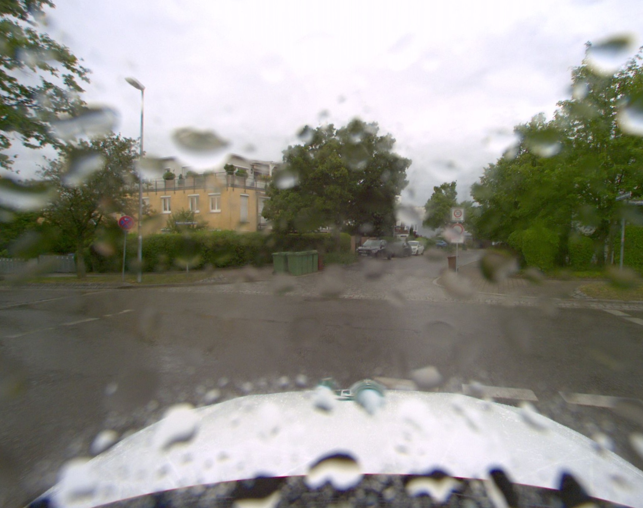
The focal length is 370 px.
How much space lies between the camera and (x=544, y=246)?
636 inches

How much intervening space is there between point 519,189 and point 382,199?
9029 mm

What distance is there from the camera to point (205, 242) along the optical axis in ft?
70.9

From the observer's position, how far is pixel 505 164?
2268cm

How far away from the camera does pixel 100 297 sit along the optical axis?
12.9 meters

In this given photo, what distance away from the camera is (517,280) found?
15.0 meters

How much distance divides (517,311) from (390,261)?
1882 cm

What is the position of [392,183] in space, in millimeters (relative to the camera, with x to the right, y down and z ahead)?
(4046, -3892, 20351)

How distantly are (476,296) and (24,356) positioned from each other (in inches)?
409

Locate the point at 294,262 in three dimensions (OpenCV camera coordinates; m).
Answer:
(-1.20, 0.40, 17.38)

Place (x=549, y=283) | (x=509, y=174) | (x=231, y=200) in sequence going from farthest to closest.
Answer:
(x=231, y=200) > (x=509, y=174) > (x=549, y=283)

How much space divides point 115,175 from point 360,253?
16.3m

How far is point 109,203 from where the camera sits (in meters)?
16.7

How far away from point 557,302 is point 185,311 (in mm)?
9678

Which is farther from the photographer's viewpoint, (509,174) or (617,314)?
(509,174)

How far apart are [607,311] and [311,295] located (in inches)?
301

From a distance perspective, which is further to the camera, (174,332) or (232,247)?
(232,247)

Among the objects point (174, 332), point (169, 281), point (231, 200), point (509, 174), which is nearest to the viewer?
point (174, 332)

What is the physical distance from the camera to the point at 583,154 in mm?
16950

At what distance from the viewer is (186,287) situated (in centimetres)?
1450

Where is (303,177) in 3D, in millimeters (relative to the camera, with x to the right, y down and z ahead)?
(-895, -4068, 19970)

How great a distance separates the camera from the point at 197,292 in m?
13.3

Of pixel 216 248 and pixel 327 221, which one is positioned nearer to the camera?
pixel 327 221
